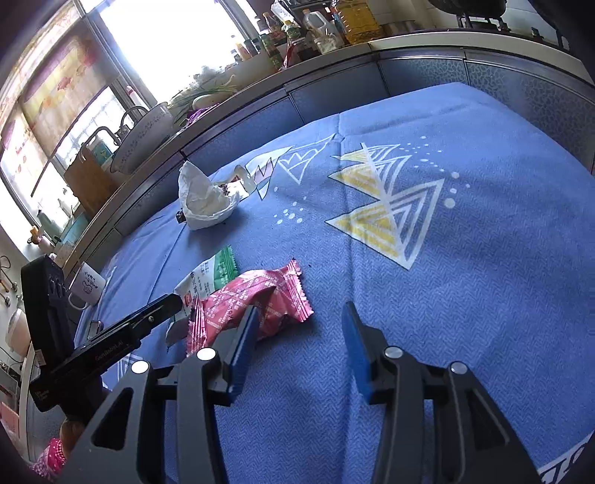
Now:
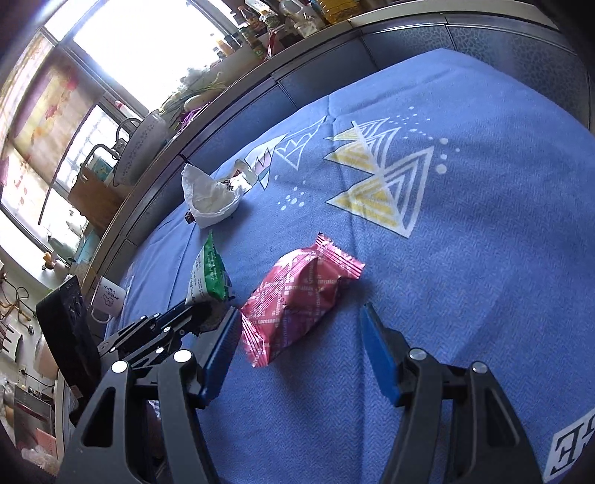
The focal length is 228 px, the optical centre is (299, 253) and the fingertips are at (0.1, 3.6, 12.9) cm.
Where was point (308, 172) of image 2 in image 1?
[310, 188]
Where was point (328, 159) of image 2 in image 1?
[333, 178]
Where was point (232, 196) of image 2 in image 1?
[227, 202]
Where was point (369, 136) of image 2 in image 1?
[378, 160]
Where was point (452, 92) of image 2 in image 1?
[466, 127]
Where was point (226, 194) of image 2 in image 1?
[221, 199]
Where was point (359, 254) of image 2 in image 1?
[356, 280]
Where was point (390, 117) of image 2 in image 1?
[401, 144]
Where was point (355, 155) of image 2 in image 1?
[362, 177]
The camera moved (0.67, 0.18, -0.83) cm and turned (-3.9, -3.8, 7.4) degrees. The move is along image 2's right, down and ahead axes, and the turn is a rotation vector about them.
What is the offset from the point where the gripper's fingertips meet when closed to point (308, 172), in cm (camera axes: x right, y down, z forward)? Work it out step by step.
Same point in image 1: (310, 188)
Lens distortion: small
Corrected for the turn = (310, 188) rotated by (3.9, 3.8, -7.4) degrees = (316, 169)
Shift in x = 316 − 308 = 8 px, too small to triangulate
Depth ≈ 21.2 cm
Right of the camera ≈ 0.8 cm
Down from the camera ≈ -7.9 cm
Offset = (right, down, depth) − fingertips = (0.8, -7.9, 21.2) − (0.1, 3.6, 12.9) = (0.7, -11.5, 8.3) cm
If I closed now, would that point be between the fingertips? no
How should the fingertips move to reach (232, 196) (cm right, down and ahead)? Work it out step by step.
Same point in image 1: (227, 202)
Lens distortion: small
Corrected for the turn = (227, 202) rotated by (3.9, 3.8, -7.4) degrees = (235, 195)
Shift in x = 235 − 232 = 3 px, too small to triangulate
Depth ≈ 28.2 cm
Right of the camera ≈ -8.7 cm
Down from the camera ≈ -7.4 cm
Offset = (right, down, depth) − fingertips = (-8.7, -7.4, 28.2) − (0.1, 3.6, 12.9) = (-8.8, -11.0, 15.3) cm
If I closed now, would that point be between the fingertips? no
